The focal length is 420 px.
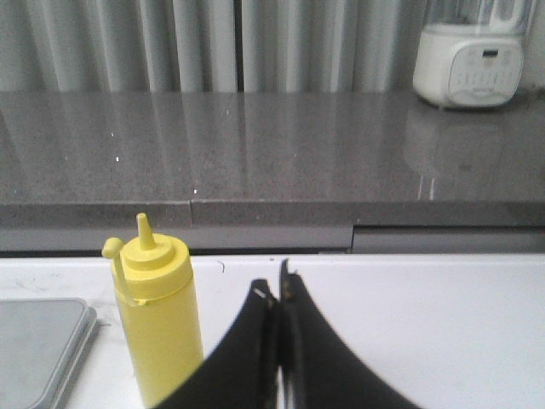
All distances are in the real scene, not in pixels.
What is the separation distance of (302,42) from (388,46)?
0.719ft

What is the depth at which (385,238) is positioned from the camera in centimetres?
60.8

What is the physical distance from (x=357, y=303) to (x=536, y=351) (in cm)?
19.4

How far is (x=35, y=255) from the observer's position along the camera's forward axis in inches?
24.23

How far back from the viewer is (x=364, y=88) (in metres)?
1.147

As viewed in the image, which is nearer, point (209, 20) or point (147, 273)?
point (147, 273)

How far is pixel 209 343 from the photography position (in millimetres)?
465

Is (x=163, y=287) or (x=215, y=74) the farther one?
(x=215, y=74)

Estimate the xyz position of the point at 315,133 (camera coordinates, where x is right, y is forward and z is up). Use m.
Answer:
(0.089, 0.816, 0.119)

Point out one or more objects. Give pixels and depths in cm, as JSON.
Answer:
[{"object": "seasoning bottle", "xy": [157, 319], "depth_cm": 32.7}, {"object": "white appliance", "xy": [467, 59], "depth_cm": 86.8}]

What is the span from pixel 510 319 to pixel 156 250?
41.8 centimetres

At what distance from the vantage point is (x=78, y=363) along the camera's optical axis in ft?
1.442

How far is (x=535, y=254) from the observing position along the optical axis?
0.610m

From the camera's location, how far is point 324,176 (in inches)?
24.87

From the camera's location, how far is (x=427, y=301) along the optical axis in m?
0.523

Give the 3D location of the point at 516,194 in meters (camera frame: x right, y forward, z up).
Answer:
(0.334, 0.573, 0.000)

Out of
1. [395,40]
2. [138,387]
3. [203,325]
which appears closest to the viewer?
[138,387]

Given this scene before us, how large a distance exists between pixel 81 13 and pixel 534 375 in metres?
1.188
